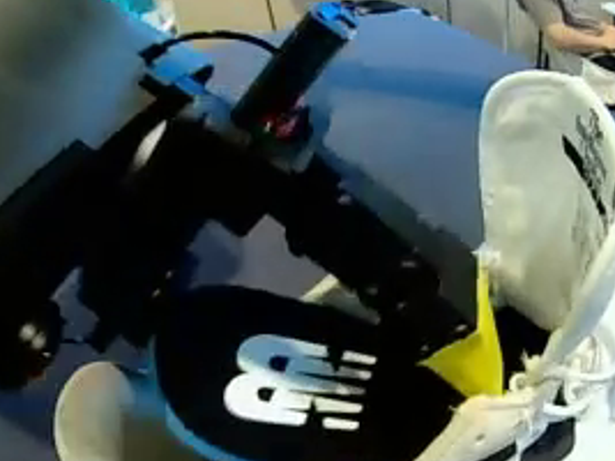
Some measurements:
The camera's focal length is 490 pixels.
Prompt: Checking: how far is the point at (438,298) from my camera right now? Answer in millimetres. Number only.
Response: 111

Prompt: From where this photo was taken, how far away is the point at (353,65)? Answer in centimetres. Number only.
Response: 66.8

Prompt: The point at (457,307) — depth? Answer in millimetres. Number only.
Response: 111

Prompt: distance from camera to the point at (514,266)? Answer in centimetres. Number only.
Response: 15.3

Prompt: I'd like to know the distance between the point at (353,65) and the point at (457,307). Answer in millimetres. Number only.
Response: 613

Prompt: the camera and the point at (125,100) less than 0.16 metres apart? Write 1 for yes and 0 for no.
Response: 1

